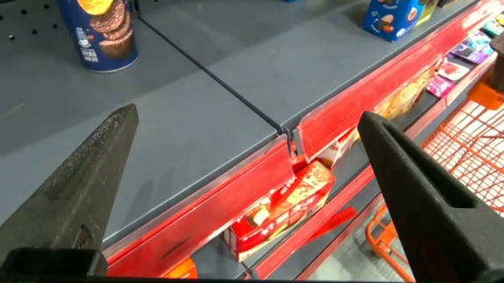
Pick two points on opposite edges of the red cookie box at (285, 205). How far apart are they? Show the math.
True size ≈ 27.2 cm
Opposite edges: (228, 245), (332, 174)
Size in the image = √((332 - 228)² + (245 - 174)²) = 126 px
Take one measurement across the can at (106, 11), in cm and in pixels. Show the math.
True size ≈ 6.0 cm
Opposite edges: (67, 27), (128, 3)
Size in the image = √((128 - 67)² + (27 - 3)²) = 66 px
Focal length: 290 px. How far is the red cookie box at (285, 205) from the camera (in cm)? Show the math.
Depth = focal length × true size / size in the image = 290 × 27.2 / 126 = 62.6 cm
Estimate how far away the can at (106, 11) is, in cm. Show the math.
Depth = focal length × true size / size in the image = 290 × 6.0 / 66 = 26.4 cm
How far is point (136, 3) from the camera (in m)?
0.355
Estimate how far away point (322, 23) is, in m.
0.374
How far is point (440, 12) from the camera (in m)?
0.404
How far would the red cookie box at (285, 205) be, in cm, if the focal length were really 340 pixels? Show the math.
Depth = focal length × true size / size in the image = 340 × 27.2 / 126 = 73.4 cm
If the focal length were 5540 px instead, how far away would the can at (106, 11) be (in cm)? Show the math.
Depth = focal length × true size / size in the image = 5540 × 6.0 / 66 = 503.6 cm
